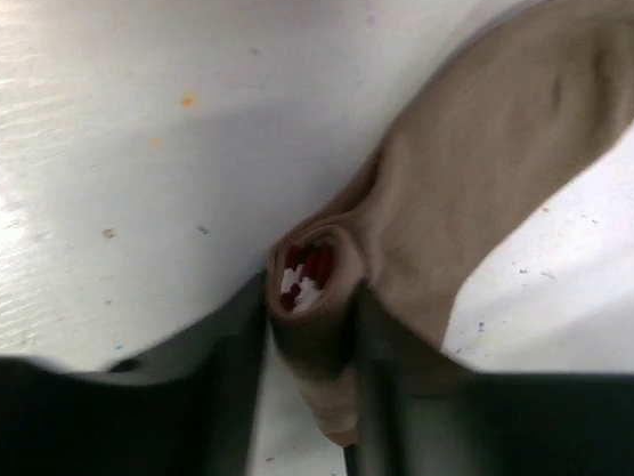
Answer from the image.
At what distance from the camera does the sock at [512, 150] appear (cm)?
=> About 16.6cm from the camera.
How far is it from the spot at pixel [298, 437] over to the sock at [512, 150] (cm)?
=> They're about 15.0cm apart.
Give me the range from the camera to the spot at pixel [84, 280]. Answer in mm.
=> Looks like 131mm.
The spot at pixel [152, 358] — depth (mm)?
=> Looks like 79mm.
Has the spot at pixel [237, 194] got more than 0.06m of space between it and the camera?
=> yes
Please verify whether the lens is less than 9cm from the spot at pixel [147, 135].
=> no
